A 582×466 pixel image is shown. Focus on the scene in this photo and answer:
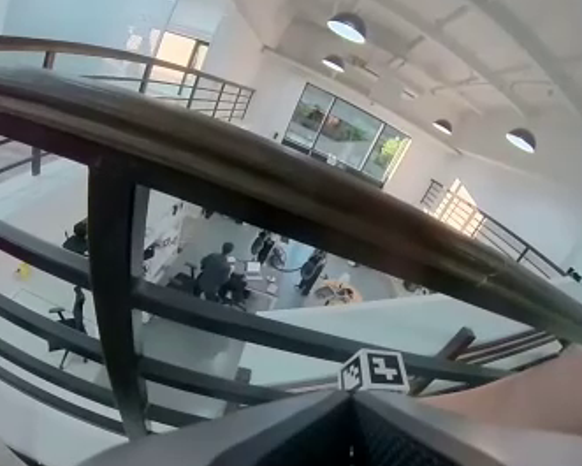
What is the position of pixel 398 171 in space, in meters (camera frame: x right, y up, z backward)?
(3.101, 1.899, -7.486)

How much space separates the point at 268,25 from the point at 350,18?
3.584 m

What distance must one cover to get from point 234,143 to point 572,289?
12.351 feet

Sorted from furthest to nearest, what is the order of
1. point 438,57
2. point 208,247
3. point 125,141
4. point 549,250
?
point 208,247
point 438,57
point 549,250
point 125,141

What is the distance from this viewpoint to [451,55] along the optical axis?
4127 mm

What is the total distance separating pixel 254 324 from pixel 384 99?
6261 mm

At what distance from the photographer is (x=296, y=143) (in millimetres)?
7588

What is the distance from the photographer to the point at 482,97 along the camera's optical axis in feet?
15.832

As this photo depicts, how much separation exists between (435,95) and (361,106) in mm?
1998

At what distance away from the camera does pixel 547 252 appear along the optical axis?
10.500 ft

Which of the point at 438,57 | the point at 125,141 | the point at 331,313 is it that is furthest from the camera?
the point at 438,57

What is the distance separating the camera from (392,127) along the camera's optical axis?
7157 millimetres

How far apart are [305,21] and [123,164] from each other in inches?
303.86

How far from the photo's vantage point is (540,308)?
0.927 feet

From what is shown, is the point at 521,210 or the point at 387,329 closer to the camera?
the point at 387,329

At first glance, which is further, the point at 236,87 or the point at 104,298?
the point at 236,87

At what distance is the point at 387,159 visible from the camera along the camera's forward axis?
7.576 metres

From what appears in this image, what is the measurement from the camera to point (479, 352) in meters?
2.237

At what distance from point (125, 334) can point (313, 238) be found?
0.929 ft

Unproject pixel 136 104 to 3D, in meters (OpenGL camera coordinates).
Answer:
(-0.143, 0.117, -0.231)

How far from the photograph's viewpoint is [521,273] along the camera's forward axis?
0.914ft

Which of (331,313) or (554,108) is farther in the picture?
(554,108)

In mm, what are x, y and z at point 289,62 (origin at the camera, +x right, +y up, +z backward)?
(-189, 4333, -6452)
